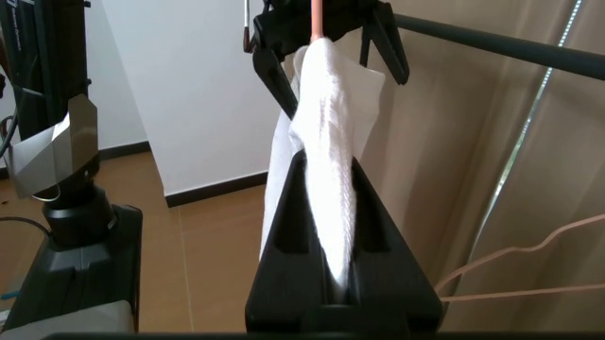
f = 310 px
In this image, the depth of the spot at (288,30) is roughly 1.0 ft.
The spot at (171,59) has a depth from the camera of 5.3 ft.
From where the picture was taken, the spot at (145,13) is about 4.8 ft away.
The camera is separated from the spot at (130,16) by 4.8 ft.
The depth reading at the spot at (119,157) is 8.2 ft.
